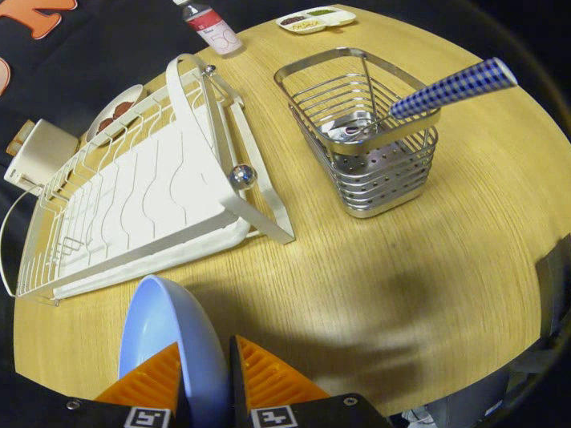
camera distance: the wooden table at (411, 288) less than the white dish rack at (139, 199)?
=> yes
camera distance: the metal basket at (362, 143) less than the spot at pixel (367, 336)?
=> yes
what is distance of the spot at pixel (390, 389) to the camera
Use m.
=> about 0.134 m
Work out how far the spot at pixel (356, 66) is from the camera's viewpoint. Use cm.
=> about 27.5 cm
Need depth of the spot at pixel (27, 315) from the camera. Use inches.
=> about 12.3 in
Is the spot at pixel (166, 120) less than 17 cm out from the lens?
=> no
